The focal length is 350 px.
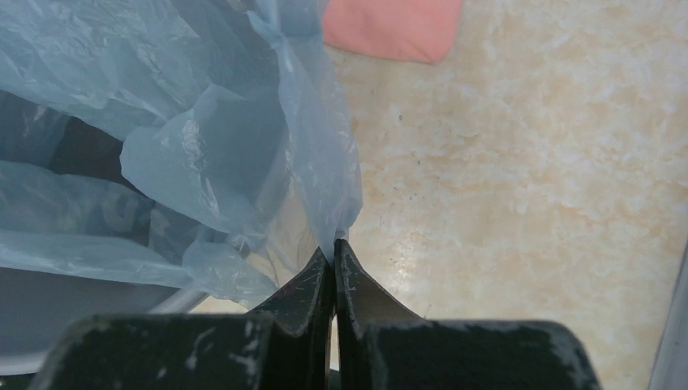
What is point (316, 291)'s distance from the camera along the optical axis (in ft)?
0.296

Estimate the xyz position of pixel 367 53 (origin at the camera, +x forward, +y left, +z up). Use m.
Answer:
(0.403, -0.026, 0.166)

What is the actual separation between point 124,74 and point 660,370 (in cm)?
62.8

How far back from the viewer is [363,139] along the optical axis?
40.8 cm

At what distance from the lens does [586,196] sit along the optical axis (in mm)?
417

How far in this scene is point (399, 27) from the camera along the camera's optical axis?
1.285 feet

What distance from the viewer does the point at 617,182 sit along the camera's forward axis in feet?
1.372

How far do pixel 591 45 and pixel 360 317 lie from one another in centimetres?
50.0

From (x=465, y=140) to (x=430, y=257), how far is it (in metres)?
0.142

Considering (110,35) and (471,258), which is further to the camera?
(471,258)

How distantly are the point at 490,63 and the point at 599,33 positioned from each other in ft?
0.459

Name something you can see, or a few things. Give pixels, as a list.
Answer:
- bag (244,146)

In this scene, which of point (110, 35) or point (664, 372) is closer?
point (110, 35)

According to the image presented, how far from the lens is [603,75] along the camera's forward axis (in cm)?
41.8

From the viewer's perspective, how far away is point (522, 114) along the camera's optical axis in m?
0.415

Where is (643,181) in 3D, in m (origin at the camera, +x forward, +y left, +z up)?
(0.419, -0.362, 0.019)

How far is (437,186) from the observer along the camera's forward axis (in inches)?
16.18
